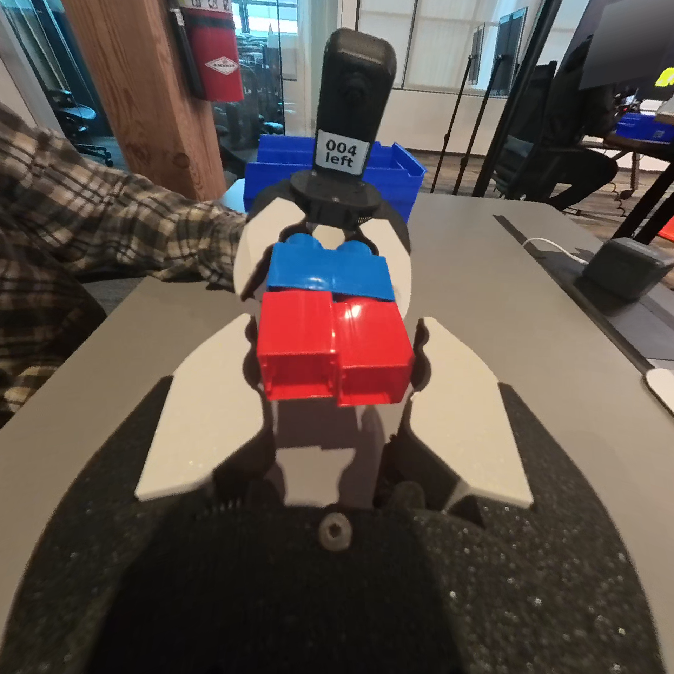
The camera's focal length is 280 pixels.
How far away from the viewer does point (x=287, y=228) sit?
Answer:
That's 18.3cm.
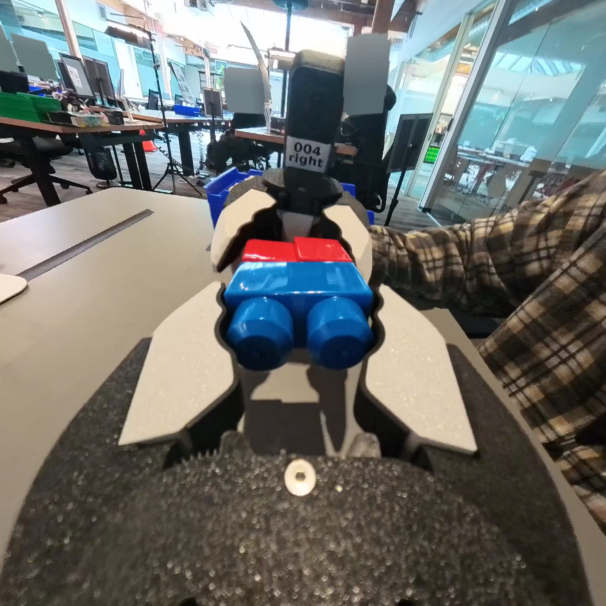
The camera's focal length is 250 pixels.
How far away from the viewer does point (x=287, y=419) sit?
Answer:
That's 22.0cm.
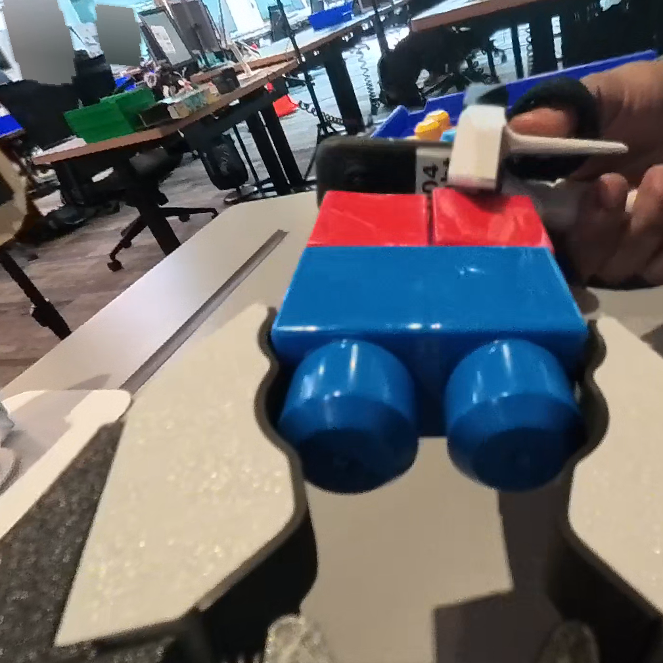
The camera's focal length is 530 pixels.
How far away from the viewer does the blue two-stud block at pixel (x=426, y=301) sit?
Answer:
That's 11.2cm.
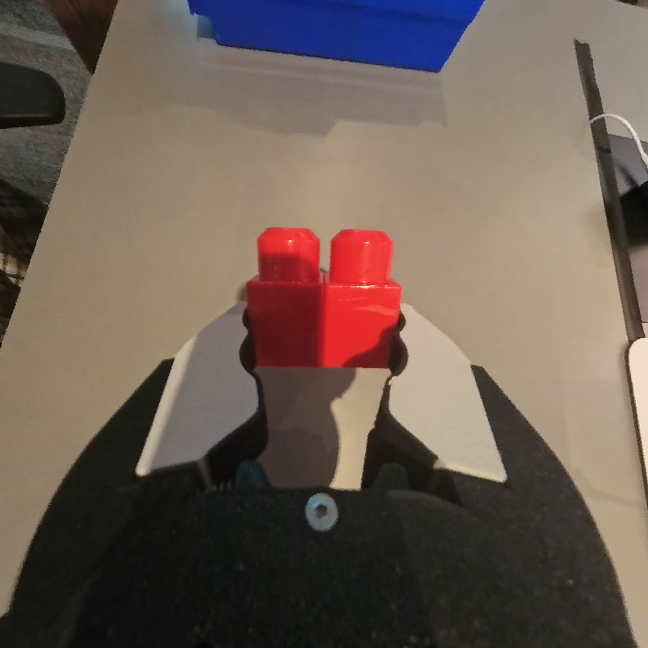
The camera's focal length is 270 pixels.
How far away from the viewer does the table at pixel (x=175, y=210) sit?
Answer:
That's 25.3cm.
